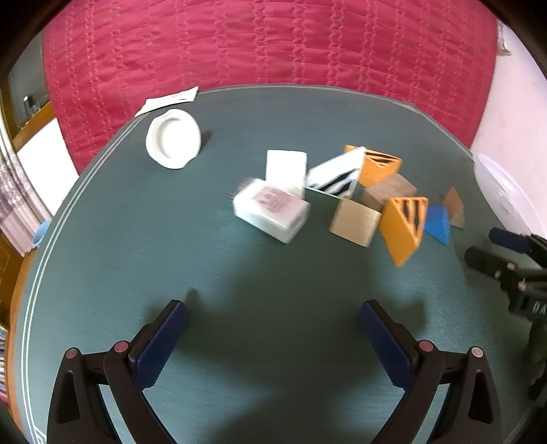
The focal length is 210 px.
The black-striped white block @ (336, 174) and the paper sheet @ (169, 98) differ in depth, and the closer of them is the black-striped white block.
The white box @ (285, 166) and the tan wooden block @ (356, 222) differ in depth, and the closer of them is the tan wooden block.
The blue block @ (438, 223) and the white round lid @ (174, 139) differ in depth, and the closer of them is the blue block.
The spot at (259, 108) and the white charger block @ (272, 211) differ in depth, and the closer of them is the white charger block @ (272, 211).
